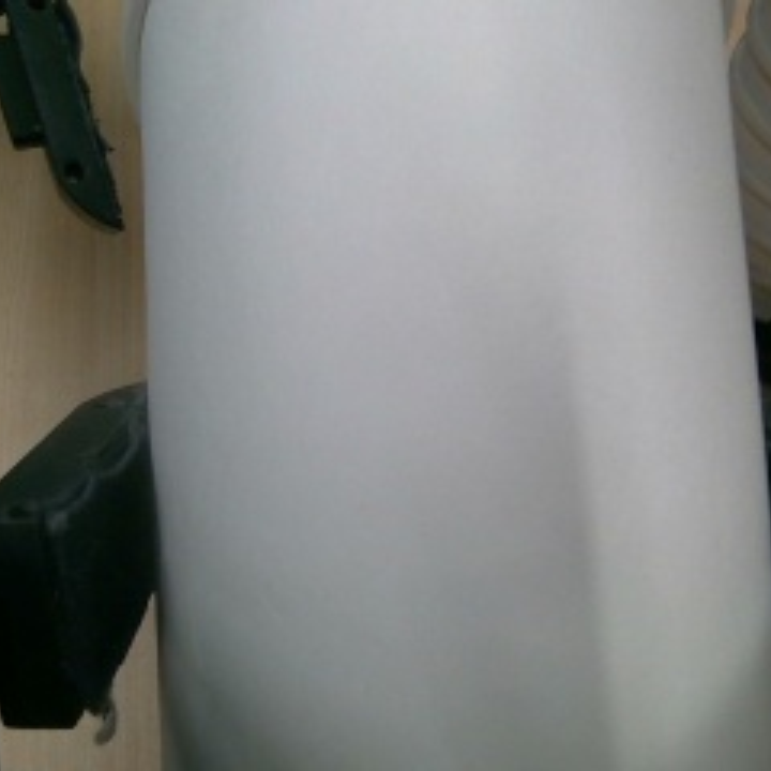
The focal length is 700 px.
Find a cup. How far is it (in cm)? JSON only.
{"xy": [448, 371], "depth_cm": 6.0}
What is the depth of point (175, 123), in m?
0.072
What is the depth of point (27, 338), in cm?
25.6
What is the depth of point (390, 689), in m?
0.060
